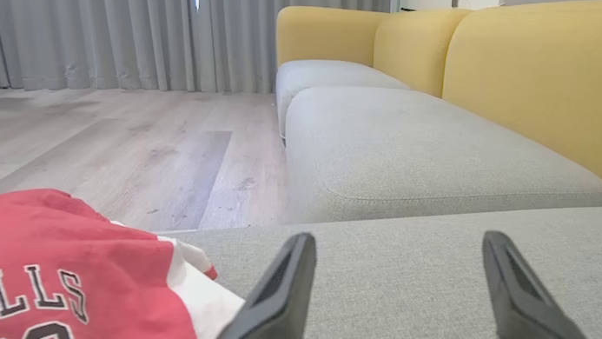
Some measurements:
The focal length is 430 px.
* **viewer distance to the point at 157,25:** 3.6 m
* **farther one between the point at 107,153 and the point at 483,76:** The point at 107,153
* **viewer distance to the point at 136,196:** 1.5 m
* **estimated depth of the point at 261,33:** 3.6 m
